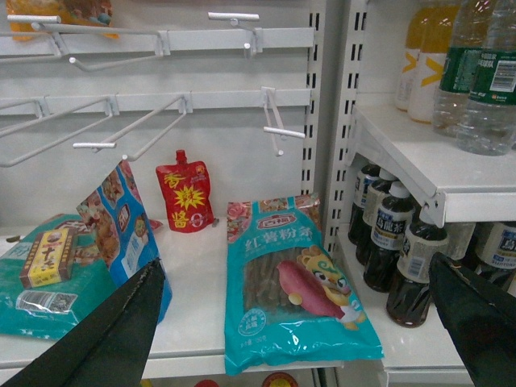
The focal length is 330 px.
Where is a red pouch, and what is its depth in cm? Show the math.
Position in the image: (183, 181)
Endpoints: (163, 196), (209, 185)
Size in pixels = √((209 - 163)² + (196 - 185)²) = 47 px
Real size ≈ 9.2 cm
Depth = focal length · real size / size in pixels = 330 · 9.2 / 47 = 64.6 cm
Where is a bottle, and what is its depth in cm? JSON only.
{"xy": [395, 211], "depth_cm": 51.7}
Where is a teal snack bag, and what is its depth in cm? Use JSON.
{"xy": [294, 310], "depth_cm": 43.9}
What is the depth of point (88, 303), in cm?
45.7
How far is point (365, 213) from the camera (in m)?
0.617
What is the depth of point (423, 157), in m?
0.394
